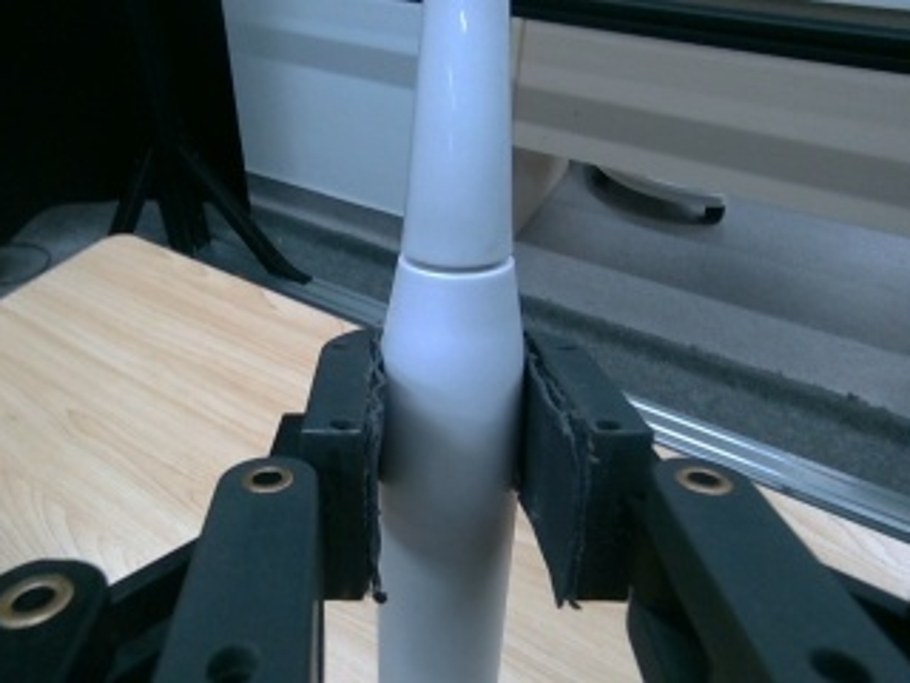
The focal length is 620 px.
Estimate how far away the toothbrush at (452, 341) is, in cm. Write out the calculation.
Real size ≈ 2.0 cm
Edges: (382, 340), (521, 342)
Size in the image = √((521 - 382)² + (342 - 340)²) = 139 px
Depth = focal length × real size / size in the image = 620 × 2.0 / 139 = 8.9 cm
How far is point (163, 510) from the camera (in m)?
0.375
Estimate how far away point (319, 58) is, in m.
1.467
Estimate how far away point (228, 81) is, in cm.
141.5
